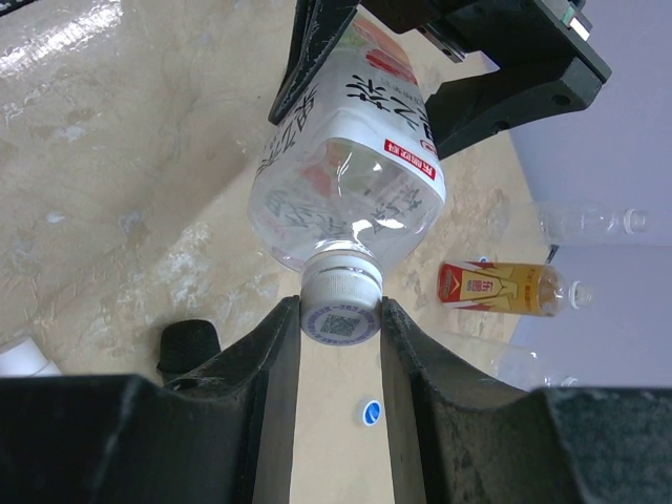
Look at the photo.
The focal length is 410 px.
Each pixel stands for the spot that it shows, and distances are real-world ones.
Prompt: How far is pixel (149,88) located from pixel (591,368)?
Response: 708 mm

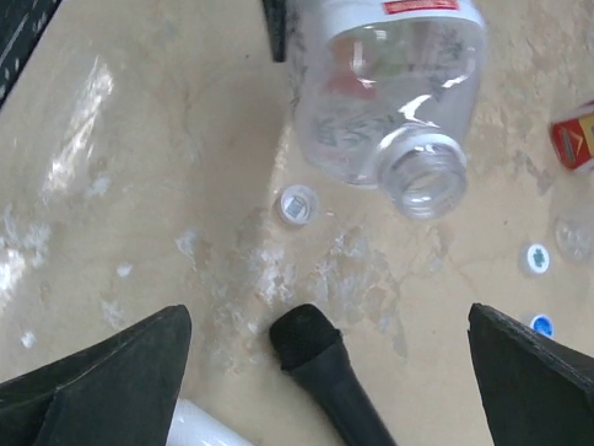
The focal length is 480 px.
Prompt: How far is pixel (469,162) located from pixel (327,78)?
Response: 322 mm

